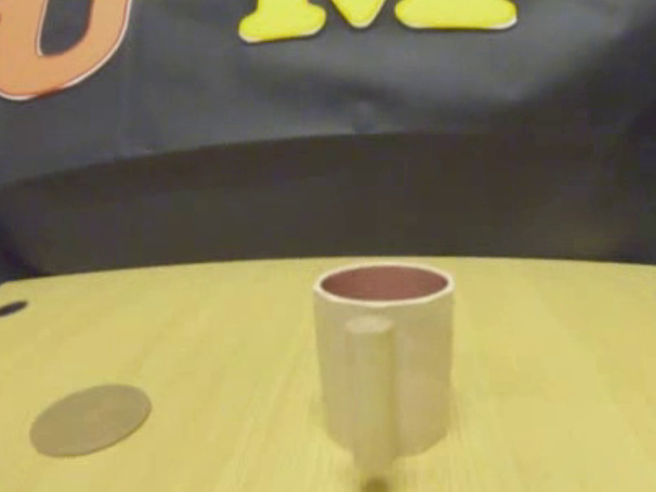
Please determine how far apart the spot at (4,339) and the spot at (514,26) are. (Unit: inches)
Approx. 29.6 in.
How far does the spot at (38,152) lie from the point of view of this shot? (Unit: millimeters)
Approx. 718 mm.
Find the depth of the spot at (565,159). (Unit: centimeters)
Approx. 63.5 cm.
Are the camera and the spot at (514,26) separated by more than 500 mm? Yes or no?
Yes.
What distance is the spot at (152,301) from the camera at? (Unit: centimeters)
Approx. 58.9 cm.
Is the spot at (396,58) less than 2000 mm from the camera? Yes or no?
Yes.
